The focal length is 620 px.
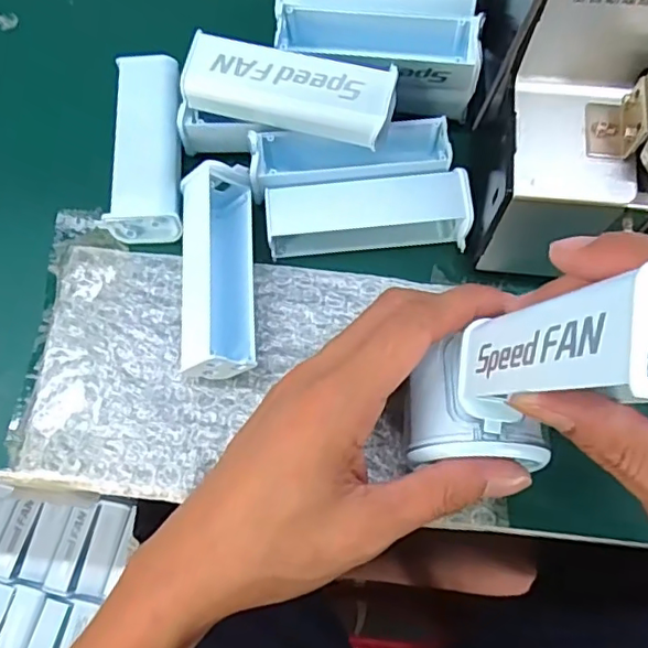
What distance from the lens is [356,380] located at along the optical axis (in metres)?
0.22

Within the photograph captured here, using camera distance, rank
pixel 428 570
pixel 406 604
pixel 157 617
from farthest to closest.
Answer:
1. pixel 406 604
2. pixel 428 570
3. pixel 157 617

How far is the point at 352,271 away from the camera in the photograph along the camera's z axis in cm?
32.4

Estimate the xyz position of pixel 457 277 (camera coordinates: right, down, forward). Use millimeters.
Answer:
(69, -24, 318)

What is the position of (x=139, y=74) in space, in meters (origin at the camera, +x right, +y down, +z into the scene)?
(-0.100, -0.135, 0.334)

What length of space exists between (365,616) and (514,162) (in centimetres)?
83.0

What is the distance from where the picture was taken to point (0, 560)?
0.69m

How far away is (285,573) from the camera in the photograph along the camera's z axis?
0.22 metres

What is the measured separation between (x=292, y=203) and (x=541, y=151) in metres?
0.12

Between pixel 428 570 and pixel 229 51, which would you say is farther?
pixel 428 570

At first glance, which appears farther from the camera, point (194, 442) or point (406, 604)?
point (406, 604)

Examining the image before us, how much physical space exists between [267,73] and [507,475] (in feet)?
0.69

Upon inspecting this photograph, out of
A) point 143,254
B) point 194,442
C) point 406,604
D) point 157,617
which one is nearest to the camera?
point 157,617

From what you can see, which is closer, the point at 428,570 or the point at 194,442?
the point at 194,442

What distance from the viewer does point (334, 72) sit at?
0.29 metres

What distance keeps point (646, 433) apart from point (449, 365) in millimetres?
82

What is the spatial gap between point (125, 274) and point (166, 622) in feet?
0.55

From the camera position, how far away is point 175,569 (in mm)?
235

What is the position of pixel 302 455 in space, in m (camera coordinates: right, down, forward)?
(-0.008, 0.047, 0.222)

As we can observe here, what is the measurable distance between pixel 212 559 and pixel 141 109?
0.756 feet

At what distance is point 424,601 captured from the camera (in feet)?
2.92

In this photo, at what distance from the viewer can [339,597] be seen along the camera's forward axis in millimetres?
900

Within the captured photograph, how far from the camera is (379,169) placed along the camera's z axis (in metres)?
0.32
